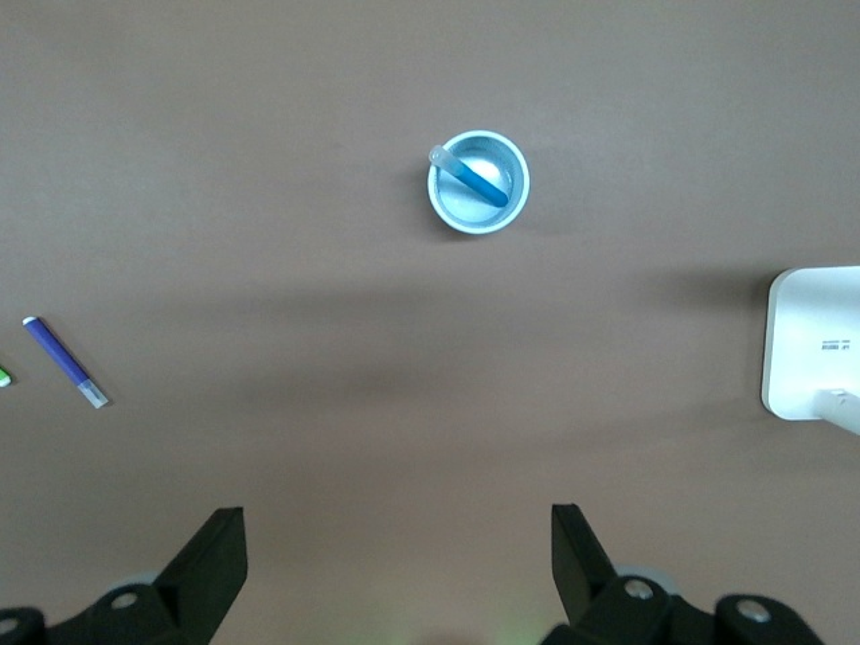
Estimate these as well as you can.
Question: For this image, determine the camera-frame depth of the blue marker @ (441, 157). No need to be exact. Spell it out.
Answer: Forty-five centimetres.

